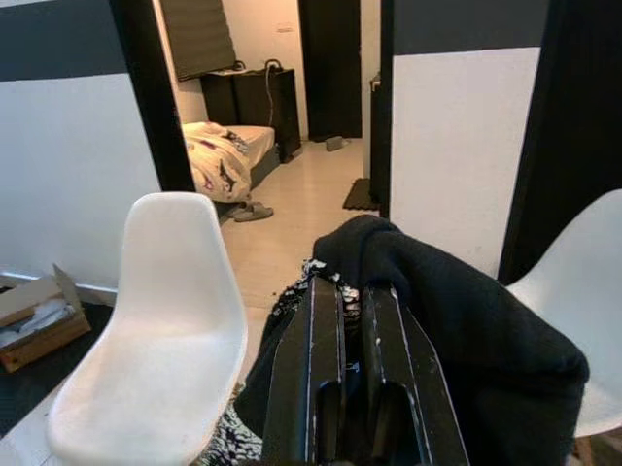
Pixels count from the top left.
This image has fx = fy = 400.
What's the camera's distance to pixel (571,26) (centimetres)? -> 89.8 centimetres.
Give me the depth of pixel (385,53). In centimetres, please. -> 105.7 centimetres.
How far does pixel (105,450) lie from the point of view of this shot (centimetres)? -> 81.4 centimetres.
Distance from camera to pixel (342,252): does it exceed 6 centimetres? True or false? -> True.
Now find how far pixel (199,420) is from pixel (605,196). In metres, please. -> 1.020 metres.
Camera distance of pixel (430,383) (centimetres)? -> 6.9 centimetres.
